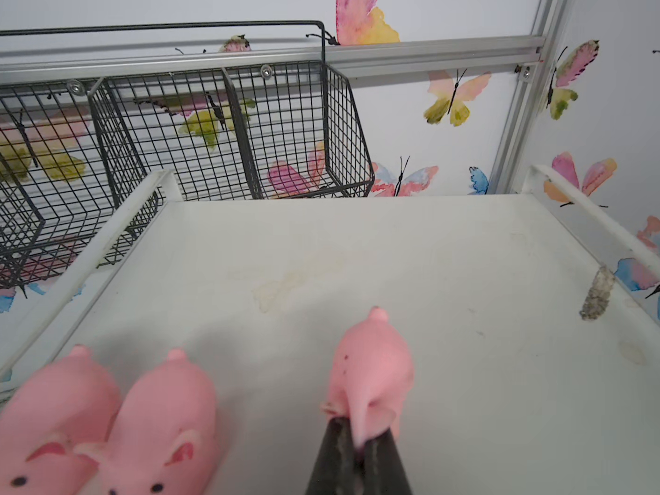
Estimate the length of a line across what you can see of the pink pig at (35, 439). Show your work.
Real size ≈ 3.4 cm
Edges: (8, 402), (75, 493)
Apparent size = sqrt((75 - 8)^2 + (493 - 402)^2) = 113 px
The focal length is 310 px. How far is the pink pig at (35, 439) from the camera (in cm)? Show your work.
Depth = focal length * real size / apparent size = 310 * 3.4 / 113 = 9.3 cm
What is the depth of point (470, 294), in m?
0.17
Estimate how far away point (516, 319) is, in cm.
16.0
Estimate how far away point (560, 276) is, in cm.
18.4
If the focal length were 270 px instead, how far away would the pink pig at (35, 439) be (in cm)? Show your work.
Depth = focal length * real size / apparent size = 270 * 3.4 / 113 = 8.1 cm
